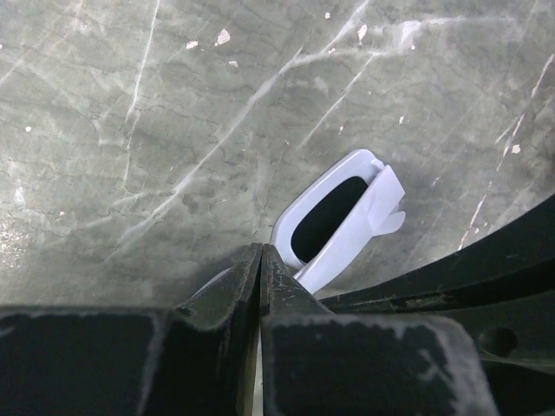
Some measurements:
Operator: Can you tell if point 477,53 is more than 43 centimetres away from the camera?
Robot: no
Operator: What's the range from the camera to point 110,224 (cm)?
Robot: about 13.2 centimetres
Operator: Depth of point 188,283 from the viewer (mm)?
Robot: about 152 millimetres
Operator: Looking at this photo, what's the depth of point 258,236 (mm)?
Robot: about 161 millimetres
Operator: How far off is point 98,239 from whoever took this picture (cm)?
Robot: about 13.2 centimetres
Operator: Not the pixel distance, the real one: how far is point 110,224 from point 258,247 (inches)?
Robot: about 2.3 inches
